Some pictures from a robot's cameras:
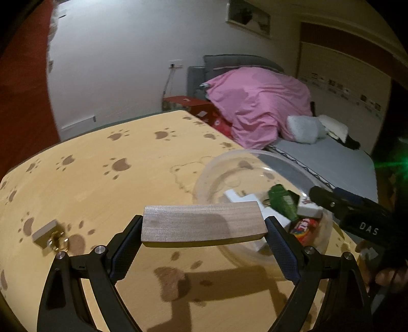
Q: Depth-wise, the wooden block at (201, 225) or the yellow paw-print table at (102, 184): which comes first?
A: Of the wooden block at (201, 225) and the yellow paw-print table at (102, 184), nearest the camera position is the wooden block.
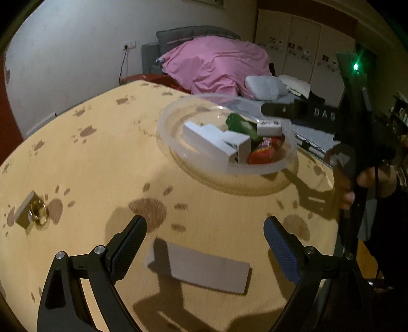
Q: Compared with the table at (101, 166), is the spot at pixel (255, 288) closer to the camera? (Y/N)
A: Y
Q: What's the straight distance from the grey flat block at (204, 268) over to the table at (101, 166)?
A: From the grey flat block at (204, 268) to the table at (101, 166) it is 192 mm.
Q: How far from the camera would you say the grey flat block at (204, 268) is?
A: The grey flat block at (204, 268) lies at roughly 122 mm from the camera.
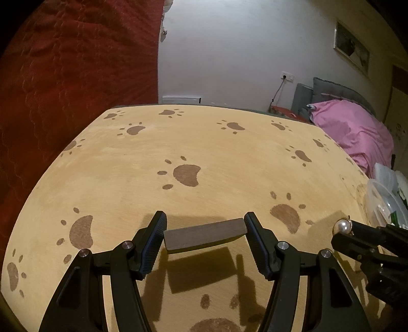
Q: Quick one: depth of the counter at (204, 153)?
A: The picture puts the counter at (204, 153) at a depth of 254 mm.
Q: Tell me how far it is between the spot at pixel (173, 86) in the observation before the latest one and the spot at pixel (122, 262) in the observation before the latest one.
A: The segment joining the spot at pixel (173, 86) in the observation before the latest one and the spot at pixel (122, 262) in the observation before the latest one has a length of 1585 mm.
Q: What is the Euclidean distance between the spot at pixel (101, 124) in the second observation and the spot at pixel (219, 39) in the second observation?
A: The Euclidean distance from the spot at pixel (101, 124) in the second observation to the spot at pixel (219, 39) in the second observation measures 1679 mm.
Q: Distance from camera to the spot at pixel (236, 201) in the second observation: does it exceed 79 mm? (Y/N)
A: Y
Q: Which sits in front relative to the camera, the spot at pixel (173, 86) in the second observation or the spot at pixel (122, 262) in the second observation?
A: When the spot at pixel (173, 86) in the second observation and the spot at pixel (122, 262) in the second observation are compared by distance to the camera, the closer is the spot at pixel (122, 262) in the second observation.
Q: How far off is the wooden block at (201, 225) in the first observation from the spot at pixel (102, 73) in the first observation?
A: The direct distance between the spot at pixel (102, 73) in the first observation and the wooden block at (201, 225) in the first observation works out to 1690 mm.
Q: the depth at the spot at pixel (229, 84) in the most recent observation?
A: The camera is separated from the spot at pixel (229, 84) in the most recent observation by 1443 mm.
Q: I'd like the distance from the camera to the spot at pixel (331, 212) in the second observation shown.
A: Seen from the camera, the spot at pixel (331, 212) in the second observation shown lies at a depth of 175 mm.
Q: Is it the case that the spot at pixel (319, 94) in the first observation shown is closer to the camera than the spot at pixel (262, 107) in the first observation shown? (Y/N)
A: N
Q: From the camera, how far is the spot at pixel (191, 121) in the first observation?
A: The picture puts the spot at pixel (191, 121) in the first observation at a depth of 469 mm.
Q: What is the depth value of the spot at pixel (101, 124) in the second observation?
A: The distance between the lens and the spot at pixel (101, 124) in the second observation is 268 mm.
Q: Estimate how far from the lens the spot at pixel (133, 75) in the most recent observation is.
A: The spot at pixel (133, 75) in the most recent observation appears at a camera distance of 651 mm.
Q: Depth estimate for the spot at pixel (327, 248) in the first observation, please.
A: The picture puts the spot at pixel (327, 248) in the first observation at a depth of 175 mm.
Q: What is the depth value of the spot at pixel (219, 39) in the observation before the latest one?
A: Relative to the camera, the spot at pixel (219, 39) in the observation before the latest one sits at a depth of 1228 mm.
